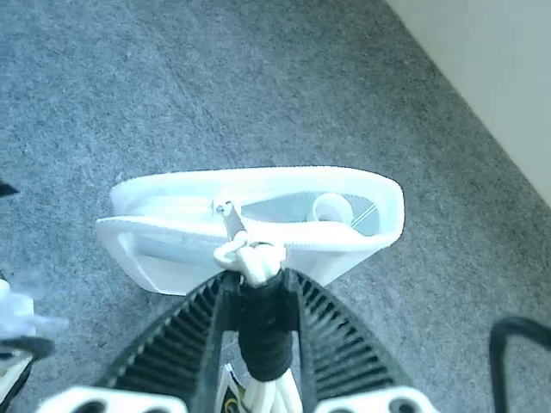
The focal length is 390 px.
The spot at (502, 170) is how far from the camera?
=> 488 mm
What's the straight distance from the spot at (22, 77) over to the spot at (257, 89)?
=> 226 mm
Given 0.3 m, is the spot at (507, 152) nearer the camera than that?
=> no
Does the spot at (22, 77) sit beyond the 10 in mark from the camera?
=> yes
